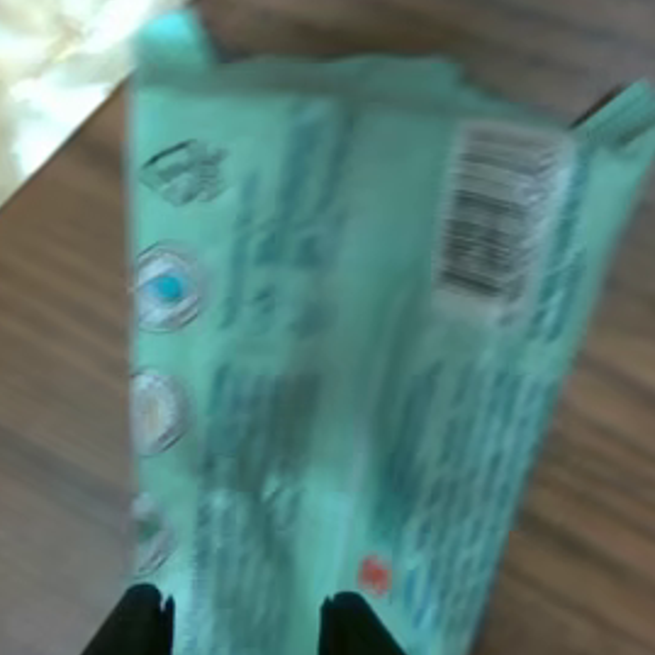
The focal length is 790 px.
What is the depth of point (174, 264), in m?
0.123
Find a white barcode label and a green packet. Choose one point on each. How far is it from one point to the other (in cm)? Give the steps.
White barcode label: at (510, 166), depth ~ 11.2 cm
Green packet: at (381, 220), depth ~ 11.8 cm
Gap across the image ~ 1.9 cm
Depth gap = 11.8 - 11.2 = 0.6 cm
Straight-line distance = sqrt(gap across the image**2 + depth gap**2) = sqrt(1.9**2 + 0.6**2) = 2.0 cm
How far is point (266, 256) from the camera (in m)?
0.121
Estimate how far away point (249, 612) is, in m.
0.132
